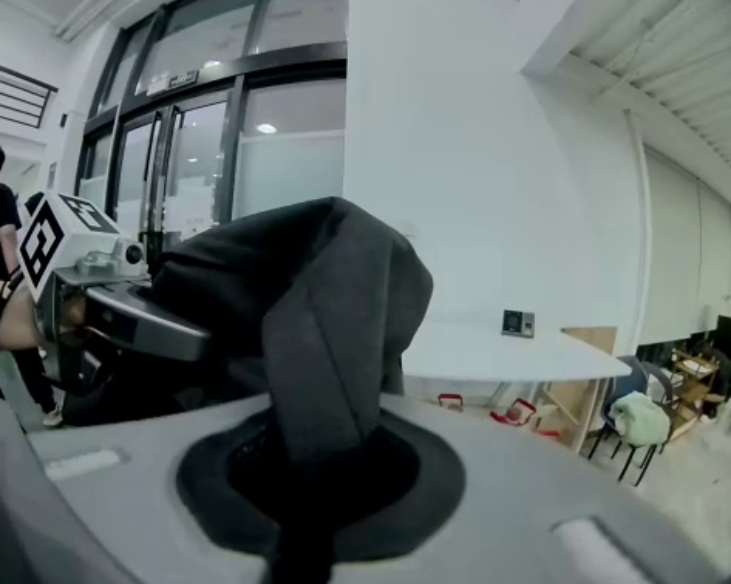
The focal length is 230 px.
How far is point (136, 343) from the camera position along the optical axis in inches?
4.45

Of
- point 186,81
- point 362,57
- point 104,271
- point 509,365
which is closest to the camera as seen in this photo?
point 104,271

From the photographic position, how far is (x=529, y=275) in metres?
1.298

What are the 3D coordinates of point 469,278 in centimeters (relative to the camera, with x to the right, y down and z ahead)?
(58.2, -6.7, 129.5)

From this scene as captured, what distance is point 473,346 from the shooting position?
94.1 cm

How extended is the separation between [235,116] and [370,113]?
1099mm

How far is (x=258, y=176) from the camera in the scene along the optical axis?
4.972 feet

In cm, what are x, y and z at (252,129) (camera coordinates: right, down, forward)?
(-86.3, -131.4, 146.5)

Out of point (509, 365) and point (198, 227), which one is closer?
point (509, 365)

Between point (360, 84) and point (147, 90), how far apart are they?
2215 mm

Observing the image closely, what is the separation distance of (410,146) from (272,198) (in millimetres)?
1019

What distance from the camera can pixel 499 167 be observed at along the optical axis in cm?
120.2

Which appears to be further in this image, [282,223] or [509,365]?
[509,365]

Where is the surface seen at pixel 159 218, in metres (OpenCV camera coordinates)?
(-1.791, -0.633, 1.504)

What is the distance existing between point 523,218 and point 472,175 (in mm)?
396

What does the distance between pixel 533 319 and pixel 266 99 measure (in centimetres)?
237.7

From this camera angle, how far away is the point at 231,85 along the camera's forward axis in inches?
51.40

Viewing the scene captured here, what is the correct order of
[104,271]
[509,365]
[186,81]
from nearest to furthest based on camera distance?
[104,271] < [509,365] < [186,81]

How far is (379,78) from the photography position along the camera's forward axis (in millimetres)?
1102

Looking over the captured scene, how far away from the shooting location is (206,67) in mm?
1216

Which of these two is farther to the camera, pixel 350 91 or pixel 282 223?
pixel 350 91

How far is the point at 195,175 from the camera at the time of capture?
1494mm

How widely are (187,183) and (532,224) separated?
2.574 m
